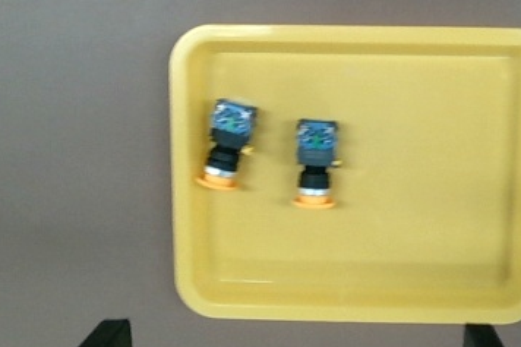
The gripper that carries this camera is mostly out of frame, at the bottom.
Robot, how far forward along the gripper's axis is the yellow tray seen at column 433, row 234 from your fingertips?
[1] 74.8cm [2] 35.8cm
[2]
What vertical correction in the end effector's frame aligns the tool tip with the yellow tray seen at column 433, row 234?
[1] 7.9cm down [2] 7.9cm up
[1]
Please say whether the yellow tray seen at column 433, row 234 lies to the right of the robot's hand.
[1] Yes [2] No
[1]
